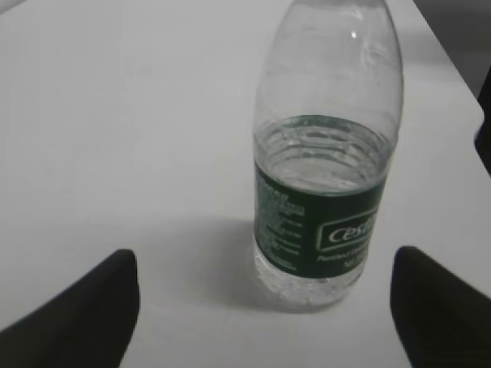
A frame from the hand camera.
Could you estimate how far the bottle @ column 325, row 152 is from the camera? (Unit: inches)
About 5.8 inches
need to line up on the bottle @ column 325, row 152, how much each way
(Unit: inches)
0.9 inches right, 1.0 inches up
